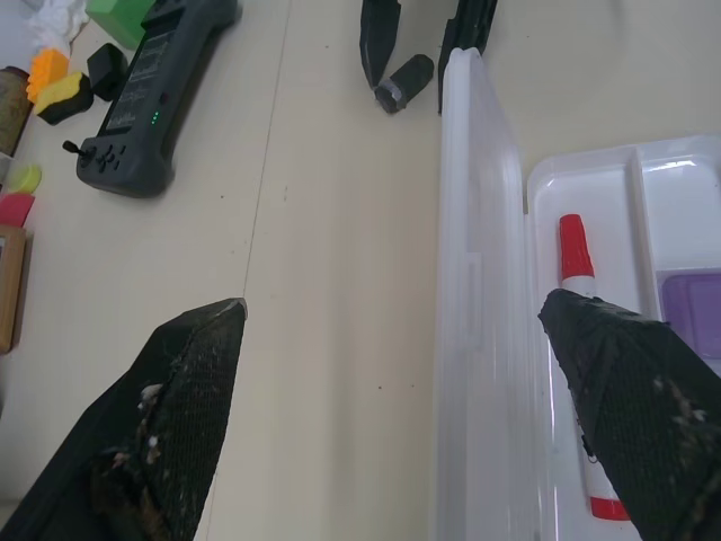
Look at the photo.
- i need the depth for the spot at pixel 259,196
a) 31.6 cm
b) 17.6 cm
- a
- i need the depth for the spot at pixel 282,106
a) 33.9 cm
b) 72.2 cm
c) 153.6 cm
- a
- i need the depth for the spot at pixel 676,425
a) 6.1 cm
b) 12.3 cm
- a
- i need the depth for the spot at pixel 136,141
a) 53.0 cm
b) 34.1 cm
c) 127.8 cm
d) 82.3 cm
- b
